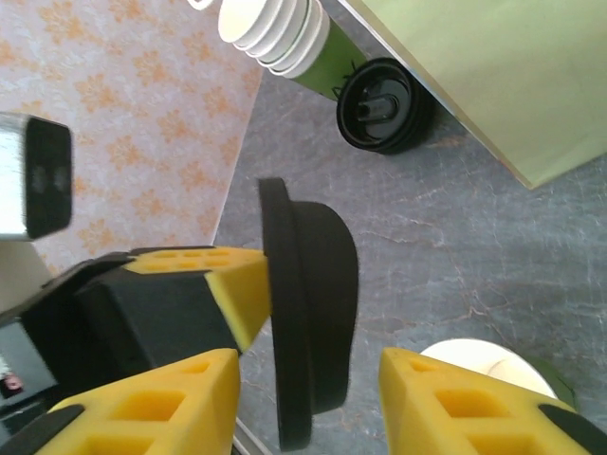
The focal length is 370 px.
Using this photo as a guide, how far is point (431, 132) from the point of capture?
14.95 inches

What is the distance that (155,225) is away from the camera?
65.2 centimetres

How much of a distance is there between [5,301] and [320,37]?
0.35 meters

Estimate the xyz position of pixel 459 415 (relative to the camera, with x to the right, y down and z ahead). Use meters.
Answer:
(0.029, 0.037, 0.071)

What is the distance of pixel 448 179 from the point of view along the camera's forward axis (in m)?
0.36

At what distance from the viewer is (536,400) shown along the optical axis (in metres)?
0.06

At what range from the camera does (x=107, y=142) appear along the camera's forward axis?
0.58 m

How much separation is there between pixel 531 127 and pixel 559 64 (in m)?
0.05

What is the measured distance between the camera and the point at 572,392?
245 mm

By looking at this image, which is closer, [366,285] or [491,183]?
[491,183]

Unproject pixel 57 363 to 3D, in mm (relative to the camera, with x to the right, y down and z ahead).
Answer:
(-77, 43, 113)

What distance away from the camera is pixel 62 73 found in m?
0.52

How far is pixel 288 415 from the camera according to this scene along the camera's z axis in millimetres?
101

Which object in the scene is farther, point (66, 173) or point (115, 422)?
point (66, 173)

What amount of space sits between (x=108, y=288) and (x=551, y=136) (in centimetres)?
26.1

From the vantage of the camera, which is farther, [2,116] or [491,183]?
[491,183]

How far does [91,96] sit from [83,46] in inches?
2.67

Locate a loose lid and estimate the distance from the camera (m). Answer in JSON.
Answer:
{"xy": [384, 103], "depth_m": 0.374}
